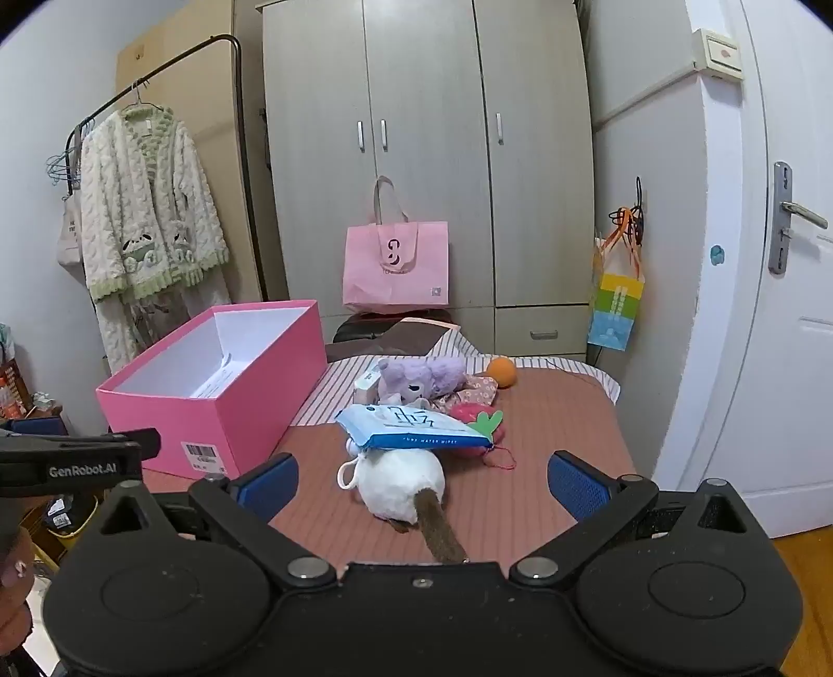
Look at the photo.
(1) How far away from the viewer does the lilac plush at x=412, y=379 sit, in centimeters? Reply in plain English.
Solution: About 41.2 centimetres.
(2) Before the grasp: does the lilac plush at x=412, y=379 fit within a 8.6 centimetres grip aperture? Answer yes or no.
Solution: Yes
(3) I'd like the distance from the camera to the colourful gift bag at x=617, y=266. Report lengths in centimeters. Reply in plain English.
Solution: About 81.3 centimetres from the camera.
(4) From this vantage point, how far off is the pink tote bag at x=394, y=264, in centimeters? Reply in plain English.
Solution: Close to 111.3 centimetres.
